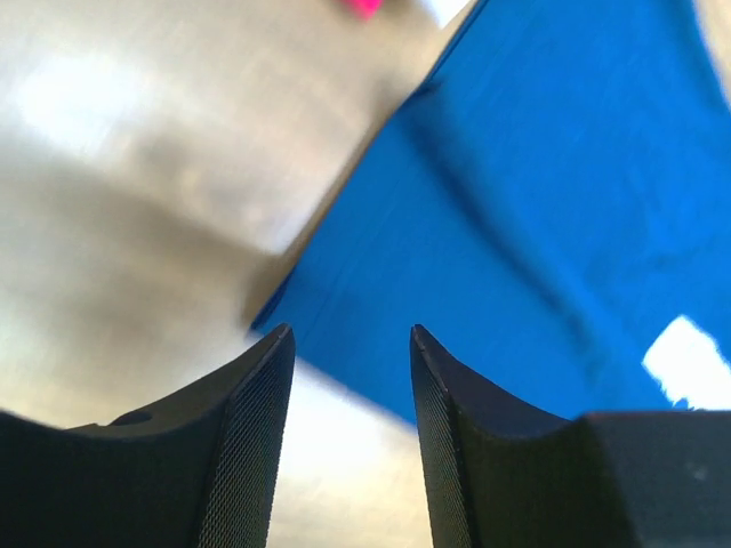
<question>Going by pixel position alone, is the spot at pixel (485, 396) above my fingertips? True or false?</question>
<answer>false</answer>
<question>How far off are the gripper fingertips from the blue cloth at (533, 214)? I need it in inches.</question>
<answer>5.8</answer>
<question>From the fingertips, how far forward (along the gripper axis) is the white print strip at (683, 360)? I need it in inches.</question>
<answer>3.7</answer>
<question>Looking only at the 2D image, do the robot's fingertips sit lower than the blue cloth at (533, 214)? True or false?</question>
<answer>true</answer>
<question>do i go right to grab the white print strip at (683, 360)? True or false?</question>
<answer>true</answer>
